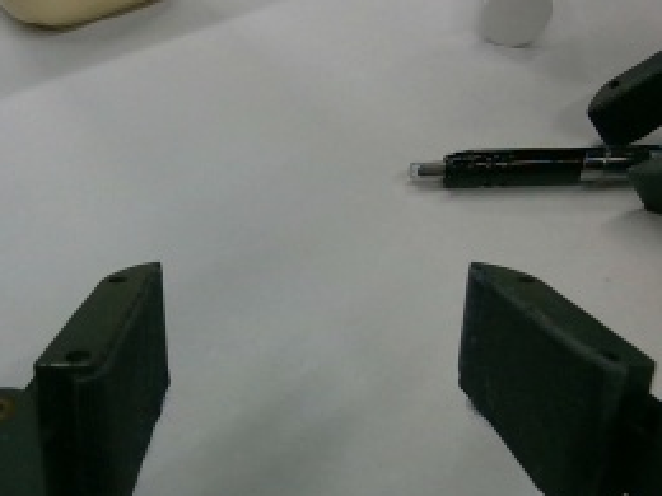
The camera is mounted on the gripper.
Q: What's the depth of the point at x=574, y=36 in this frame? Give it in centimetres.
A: Around 26.1 centimetres.
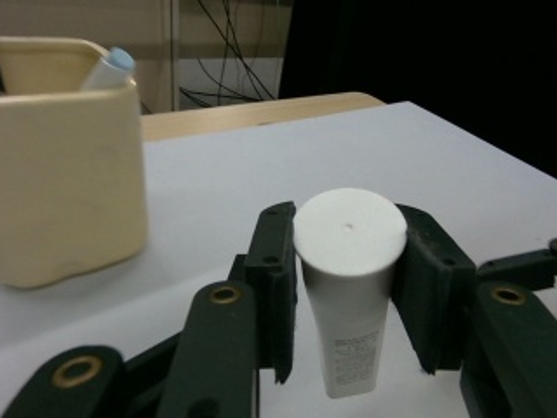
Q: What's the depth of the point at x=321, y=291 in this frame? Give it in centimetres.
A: Around 9.3 centimetres.
